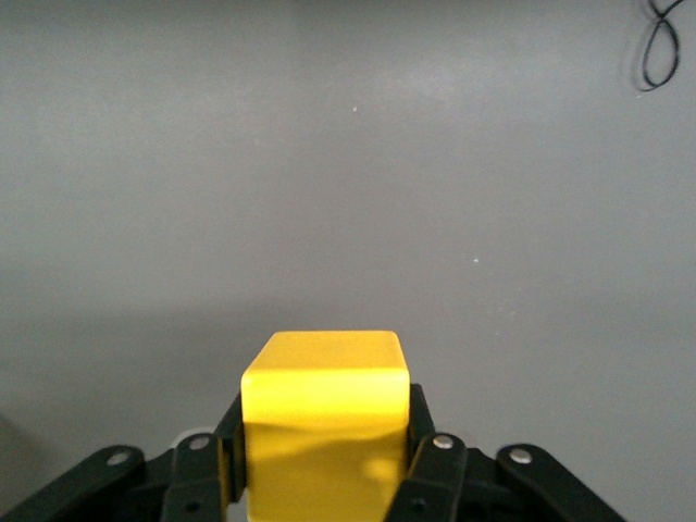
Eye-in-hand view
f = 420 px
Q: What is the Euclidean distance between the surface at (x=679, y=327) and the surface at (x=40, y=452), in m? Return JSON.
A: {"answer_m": 0.897}
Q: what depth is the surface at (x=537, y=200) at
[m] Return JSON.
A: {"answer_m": 0.509}
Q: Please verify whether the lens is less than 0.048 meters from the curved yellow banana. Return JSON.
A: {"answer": null}
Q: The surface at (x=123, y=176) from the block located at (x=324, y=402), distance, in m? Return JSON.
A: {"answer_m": 0.502}
